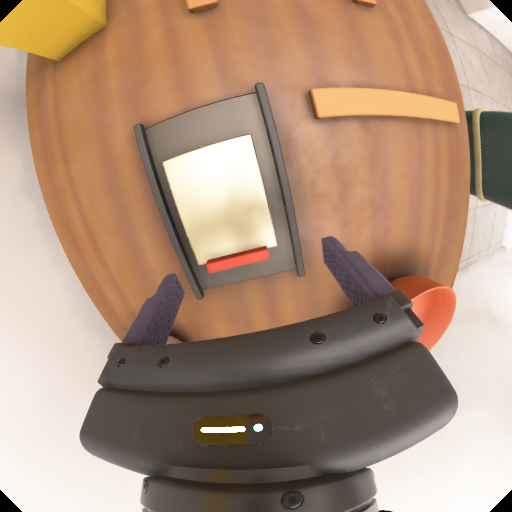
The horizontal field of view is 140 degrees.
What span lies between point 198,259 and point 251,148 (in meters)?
0.107

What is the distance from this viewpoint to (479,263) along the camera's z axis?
1221 mm

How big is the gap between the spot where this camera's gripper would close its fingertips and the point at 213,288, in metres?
0.097

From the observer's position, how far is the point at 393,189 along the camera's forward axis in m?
0.191

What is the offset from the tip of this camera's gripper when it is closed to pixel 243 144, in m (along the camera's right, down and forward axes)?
(-0.004, -0.095, -0.007)

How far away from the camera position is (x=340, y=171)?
0.600ft

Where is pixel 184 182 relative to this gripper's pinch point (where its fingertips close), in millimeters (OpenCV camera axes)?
(-53, -68, 3)

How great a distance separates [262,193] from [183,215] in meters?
0.069

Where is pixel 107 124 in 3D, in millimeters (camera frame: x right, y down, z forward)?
(-152, -135, 145)

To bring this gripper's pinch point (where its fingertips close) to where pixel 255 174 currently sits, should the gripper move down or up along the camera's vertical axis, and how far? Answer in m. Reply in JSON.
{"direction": "up", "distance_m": 0.073}

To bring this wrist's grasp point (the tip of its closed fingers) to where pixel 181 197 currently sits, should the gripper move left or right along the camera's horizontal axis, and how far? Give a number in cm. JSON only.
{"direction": "left", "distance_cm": 5.6}

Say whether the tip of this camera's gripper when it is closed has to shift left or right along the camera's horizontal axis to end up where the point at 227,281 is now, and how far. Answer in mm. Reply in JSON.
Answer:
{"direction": "left", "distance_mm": 25}

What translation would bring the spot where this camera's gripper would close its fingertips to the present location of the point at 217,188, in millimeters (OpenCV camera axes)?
(-26, -63, 7)

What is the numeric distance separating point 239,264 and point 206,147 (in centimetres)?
10.1

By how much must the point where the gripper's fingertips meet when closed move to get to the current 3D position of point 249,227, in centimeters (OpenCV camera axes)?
(0.0, -3.3, 2.3)

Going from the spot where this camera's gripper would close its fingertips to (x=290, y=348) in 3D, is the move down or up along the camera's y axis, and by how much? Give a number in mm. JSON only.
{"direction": "down", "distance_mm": 18}

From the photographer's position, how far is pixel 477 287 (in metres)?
1.034

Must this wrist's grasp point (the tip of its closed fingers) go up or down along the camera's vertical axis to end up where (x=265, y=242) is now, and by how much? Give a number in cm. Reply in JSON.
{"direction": "up", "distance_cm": 2.0}

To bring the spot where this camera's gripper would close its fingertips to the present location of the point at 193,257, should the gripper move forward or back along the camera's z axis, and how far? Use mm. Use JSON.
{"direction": "forward", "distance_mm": 55}

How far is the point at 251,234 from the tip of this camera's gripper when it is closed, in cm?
3.8
